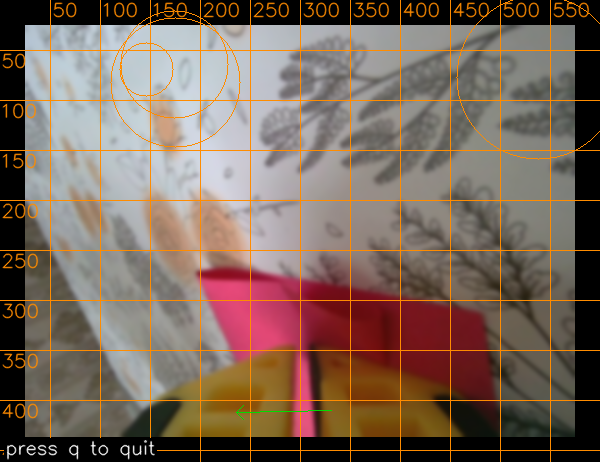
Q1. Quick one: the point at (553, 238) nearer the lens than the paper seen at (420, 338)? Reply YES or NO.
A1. YES

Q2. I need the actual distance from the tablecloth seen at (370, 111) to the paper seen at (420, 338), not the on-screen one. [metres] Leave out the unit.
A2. 0.044

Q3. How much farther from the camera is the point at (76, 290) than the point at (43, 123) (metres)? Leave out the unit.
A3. 0.275

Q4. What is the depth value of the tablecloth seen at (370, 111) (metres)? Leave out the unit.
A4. 0.055

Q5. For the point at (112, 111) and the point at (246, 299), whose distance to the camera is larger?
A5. point at (112, 111)

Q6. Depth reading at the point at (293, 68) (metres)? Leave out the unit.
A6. 0.062

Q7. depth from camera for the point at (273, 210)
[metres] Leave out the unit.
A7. 0.083

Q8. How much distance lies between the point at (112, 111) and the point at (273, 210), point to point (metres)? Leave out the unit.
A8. 0.091

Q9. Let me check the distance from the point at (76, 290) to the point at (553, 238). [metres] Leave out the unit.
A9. 0.590

